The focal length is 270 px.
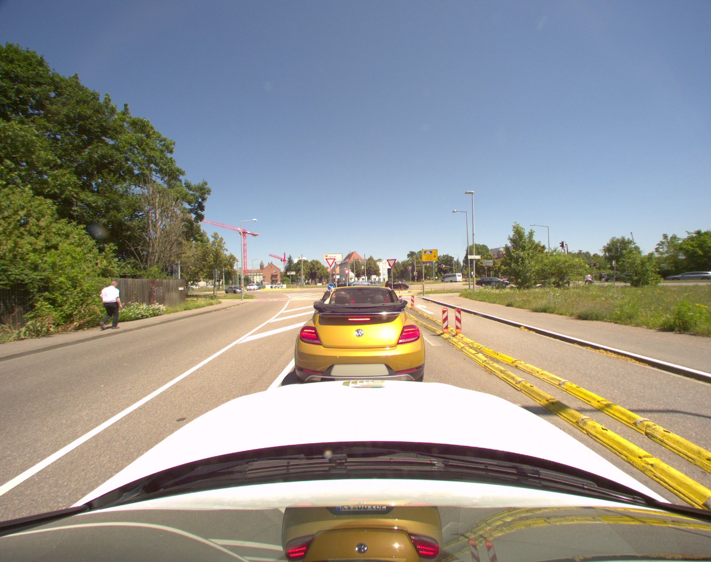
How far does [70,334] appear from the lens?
927 cm

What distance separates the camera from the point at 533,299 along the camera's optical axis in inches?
494

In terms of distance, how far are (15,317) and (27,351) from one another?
3340 mm

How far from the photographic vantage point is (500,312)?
11.1 metres

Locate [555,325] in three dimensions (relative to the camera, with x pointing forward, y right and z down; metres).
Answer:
(7.93, 5.81, 1.34)

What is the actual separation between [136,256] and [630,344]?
81.5 ft

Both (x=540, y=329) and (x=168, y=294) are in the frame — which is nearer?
(x=540, y=329)

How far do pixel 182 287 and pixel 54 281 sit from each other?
28.1 ft

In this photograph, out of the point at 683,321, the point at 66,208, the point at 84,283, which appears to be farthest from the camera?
the point at 66,208

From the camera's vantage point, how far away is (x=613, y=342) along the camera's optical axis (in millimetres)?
5721

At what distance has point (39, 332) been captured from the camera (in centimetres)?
902

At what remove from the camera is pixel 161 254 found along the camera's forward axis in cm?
1709

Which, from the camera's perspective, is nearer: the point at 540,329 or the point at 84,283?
the point at 540,329

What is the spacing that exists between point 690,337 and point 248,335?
10.6 metres

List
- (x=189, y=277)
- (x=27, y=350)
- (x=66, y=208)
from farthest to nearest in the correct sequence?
(x=189, y=277) → (x=66, y=208) → (x=27, y=350)

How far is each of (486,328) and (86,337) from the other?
12603 mm

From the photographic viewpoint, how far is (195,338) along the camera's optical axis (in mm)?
8054

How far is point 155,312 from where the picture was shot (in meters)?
13.9

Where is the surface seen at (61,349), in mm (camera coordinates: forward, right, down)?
(7398, -8324, 1913)

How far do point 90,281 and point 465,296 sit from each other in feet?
69.3

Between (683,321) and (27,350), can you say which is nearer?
(683,321)

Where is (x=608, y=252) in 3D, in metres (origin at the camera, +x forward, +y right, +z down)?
(74.36, 69.23, -7.37)

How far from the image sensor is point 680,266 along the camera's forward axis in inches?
1842
